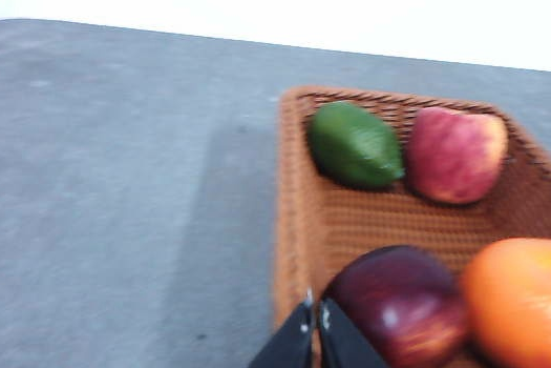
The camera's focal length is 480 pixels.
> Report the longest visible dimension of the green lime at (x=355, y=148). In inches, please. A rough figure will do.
Probably 3 inches.
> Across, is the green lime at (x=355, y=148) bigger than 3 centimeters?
Yes.
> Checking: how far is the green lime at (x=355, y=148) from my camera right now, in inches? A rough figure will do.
About 14 inches.
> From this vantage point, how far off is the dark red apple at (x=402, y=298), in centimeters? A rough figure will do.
Around 20 centimeters.
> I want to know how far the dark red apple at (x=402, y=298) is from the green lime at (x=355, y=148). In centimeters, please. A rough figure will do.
roughly 17 centimeters
